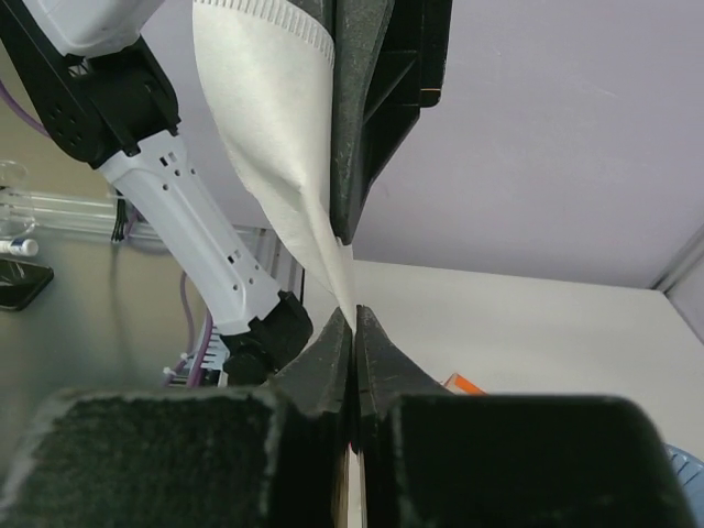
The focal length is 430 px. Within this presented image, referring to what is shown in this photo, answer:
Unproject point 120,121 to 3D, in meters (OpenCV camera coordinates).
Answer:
(-0.191, -0.117, 0.345)

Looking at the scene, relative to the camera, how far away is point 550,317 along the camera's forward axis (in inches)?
28.62

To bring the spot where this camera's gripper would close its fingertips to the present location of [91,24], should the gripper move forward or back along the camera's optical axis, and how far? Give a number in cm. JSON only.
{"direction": "forward", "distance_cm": 14.6}

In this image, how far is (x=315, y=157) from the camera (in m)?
0.121

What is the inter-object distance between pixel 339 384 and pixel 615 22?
26.59 inches

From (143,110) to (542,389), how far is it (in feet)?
1.964

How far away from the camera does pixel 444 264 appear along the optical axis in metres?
0.825

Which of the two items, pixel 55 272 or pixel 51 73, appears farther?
pixel 55 272

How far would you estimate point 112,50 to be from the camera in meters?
0.326

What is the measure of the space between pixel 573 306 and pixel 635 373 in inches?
5.60

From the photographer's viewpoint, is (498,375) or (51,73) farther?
(498,375)

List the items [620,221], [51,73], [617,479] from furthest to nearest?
[620,221] > [51,73] > [617,479]

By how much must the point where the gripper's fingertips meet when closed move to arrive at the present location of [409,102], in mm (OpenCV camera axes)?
(23, -83, 24)

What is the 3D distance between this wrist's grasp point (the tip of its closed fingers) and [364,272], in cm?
57.6

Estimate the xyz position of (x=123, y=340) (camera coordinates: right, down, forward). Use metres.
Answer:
(-0.301, 0.095, 0.551)

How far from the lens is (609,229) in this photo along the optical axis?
0.780 m

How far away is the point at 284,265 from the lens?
70.5 cm

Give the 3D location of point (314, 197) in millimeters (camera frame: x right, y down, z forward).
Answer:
(-12, -19, 119)

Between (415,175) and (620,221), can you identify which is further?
(620,221)

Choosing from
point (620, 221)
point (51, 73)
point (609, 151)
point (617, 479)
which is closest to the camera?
point (617, 479)

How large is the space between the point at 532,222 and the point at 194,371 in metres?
0.603

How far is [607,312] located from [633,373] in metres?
0.128

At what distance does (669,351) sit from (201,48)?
0.855 m

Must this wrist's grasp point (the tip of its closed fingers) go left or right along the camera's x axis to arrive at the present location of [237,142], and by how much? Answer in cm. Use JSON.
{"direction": "left", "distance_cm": 3.2}

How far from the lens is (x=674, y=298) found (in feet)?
2.765

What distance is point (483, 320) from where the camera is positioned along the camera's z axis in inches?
27.29

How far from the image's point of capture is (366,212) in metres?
0.743
